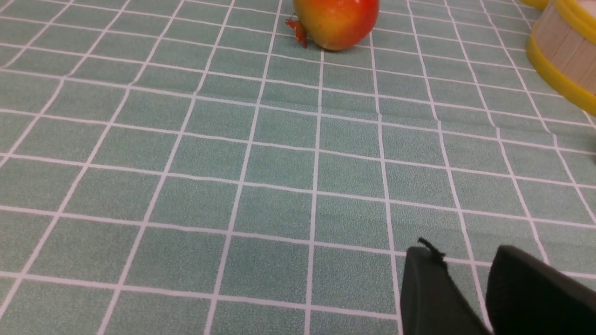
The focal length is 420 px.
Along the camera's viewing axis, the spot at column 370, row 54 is 40.7cm out.
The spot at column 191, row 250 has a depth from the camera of 23.5cm.
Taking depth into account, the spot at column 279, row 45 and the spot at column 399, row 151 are 16.3cm apart.
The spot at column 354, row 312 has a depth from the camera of 22.3cm.
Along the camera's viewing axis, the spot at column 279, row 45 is 39.7cm out.
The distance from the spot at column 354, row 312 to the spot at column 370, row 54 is 26.6cm.
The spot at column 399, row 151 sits 31.5cm from the camera.
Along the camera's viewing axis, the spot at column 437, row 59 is 41.7cm out.
